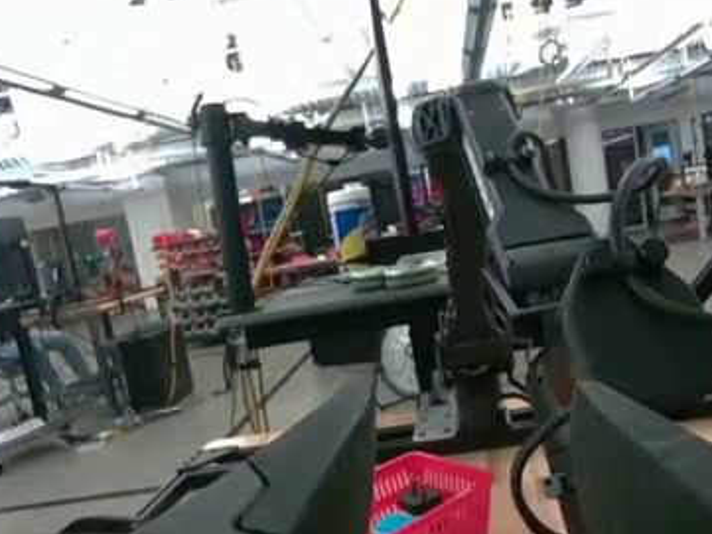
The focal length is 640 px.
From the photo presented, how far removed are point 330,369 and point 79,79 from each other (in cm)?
248.4

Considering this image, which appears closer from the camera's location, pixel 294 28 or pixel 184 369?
pixel 184 369

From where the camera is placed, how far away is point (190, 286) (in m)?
3.77

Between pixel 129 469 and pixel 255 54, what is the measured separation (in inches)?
106.85

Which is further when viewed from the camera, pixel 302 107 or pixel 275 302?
pixel 302 107

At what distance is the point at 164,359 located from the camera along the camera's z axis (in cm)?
363.5

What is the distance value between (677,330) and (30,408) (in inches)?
154.89

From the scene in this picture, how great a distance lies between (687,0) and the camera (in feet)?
13.14

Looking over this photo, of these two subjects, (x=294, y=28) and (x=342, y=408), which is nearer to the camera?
(x=342, y=408)

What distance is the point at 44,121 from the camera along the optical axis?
14.785 ft

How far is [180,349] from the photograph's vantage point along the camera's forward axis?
3699mm

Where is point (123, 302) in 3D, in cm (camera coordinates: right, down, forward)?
(-131.1, 20.8, 376.7)

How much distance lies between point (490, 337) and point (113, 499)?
7.317 ft

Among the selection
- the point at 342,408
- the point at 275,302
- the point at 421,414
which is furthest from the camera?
the point at 275,302

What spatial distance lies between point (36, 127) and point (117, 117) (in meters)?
0.53

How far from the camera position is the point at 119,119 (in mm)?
4513

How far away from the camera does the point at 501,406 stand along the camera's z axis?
2.318 feet

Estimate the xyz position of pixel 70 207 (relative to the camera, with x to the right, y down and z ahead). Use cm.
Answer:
(-192.0, -39.3, 454.1)

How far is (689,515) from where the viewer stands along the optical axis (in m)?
0.06

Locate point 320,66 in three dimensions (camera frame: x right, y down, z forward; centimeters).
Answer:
(-21.8, -130.9, 427.8)

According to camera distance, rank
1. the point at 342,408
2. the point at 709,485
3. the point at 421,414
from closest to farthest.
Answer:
the point at 709,485 → the point at 342,408 → the point at 421,414

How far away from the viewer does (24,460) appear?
3174mm

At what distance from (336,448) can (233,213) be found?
3.369 feet
